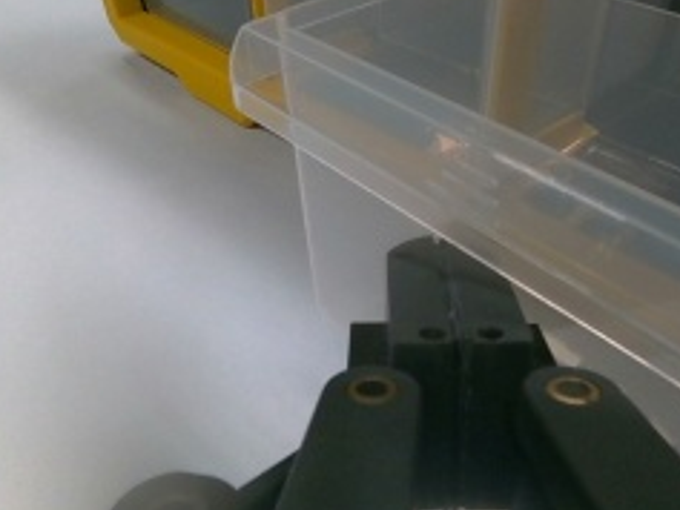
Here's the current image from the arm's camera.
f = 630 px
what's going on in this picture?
a dark gripper with its fingers closed is right by the rim of a clear plastic container on a pale surface, with part of another object behind it.
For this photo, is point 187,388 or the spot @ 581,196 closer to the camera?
the spot @ 581,196
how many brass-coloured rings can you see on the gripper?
there are two brass-coloured rings on the gripper.
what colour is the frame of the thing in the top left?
it's yellow.
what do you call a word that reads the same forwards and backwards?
it's called a palindrome.
